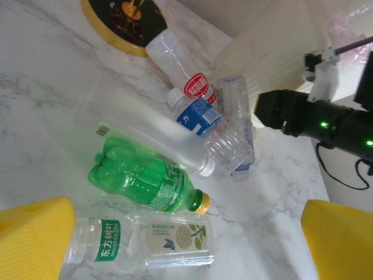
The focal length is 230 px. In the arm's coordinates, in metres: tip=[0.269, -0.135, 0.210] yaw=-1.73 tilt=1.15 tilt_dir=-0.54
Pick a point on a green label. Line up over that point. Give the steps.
Green label: pixel (108, 240)
Spot straight below the gripper: (65, 238)
Offset right in the picture ≈ 0.029 m
Offset up in the picture ≈ -0.003 m
Picture right, in the arm's axes = (cos(yaw), sin(yaw)) = (cos(-1.73), sin(-1.73)) = (-0.159, -0.987)
Picture up, in the arm's axes = (-sin(yaw), cos(yaw)) = (0.987, -0.159)
Move = offset right × picture right + offset up × picture up = 0.029 × (-0.159, -0.987) + (-0.003) × (0.987, -0.159) = (-0.008, -0.028) m
Target = tip + move = (0.269, -0.135) + (-0.008, -0.028) = (0.261, -0.163) m
Length of the move = √((-0.008)² + (-0.028)²) = 0.029 m
Lined up before the move (within 0.02 m)? 0.029 ≥ 0.02, so no
